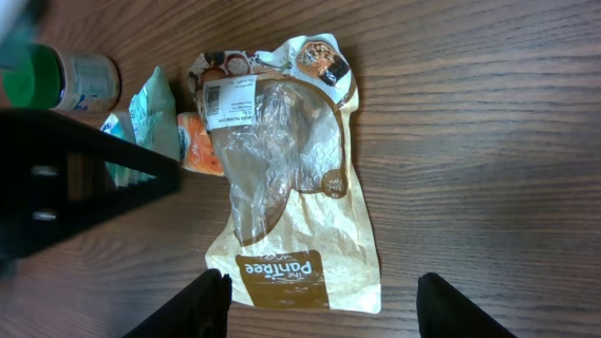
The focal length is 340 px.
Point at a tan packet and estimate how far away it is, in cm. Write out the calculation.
Position in the image: (293, 248)
Endpoints: (267, 52), (298, 308)
Size in the image = √((298 - 267)² + (308 - 52)²) = 258 px
Physical size ≈ 20.9 cm
Distance from the camera = focal length × physical size / size in the image = 340 × 20.9 / 258 = 27.5 cm
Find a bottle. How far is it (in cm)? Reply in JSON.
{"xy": [60, 80], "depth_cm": 34.3}
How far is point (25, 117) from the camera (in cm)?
15.1
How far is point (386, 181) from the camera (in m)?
0.263
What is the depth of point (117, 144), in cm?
18.1
